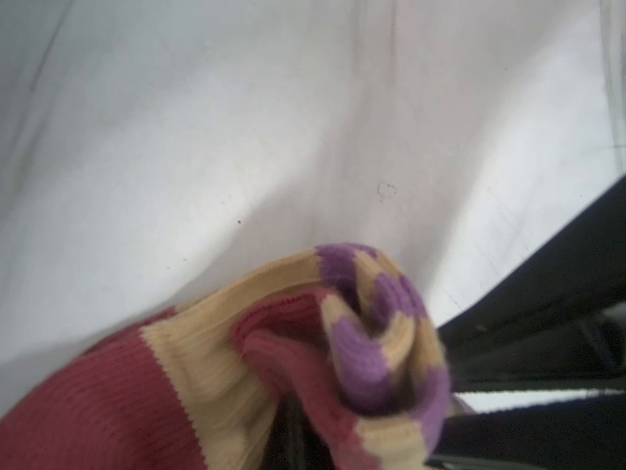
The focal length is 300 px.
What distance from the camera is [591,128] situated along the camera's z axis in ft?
0.83

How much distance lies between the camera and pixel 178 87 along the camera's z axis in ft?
0.34

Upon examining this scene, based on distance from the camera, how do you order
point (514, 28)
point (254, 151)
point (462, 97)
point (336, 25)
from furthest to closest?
point (514, 28)
point (462, 97)
point (336, 25)
point (254, 151)

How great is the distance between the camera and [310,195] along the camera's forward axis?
122 mm

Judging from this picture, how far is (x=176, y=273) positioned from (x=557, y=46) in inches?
12.53

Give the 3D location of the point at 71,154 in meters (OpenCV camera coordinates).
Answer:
(-0.072, -0.022, 0.086)

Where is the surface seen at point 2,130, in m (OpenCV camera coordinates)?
(-0.087, -0.027, 0.080)

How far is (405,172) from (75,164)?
0.432 feet

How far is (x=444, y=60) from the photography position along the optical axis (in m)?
0.18

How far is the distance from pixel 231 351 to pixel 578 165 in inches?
10.75

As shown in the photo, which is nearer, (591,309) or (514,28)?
(591,309)

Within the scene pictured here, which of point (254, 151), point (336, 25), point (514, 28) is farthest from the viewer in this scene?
point (514, 28)

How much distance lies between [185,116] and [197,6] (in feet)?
0.14

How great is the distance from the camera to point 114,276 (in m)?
0.09

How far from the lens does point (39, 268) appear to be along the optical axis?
0.08m

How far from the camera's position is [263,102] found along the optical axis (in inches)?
4.66

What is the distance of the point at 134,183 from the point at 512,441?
0.12 metres

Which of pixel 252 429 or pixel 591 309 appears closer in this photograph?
pixel 591 309

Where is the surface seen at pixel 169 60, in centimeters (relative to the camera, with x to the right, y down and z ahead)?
(-5.1, -5.7, 10.4)

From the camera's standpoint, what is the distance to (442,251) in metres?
0.15

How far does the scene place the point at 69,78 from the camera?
8.9 centimetres

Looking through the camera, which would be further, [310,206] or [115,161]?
[310,206]

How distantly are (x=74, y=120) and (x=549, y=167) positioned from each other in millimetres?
263
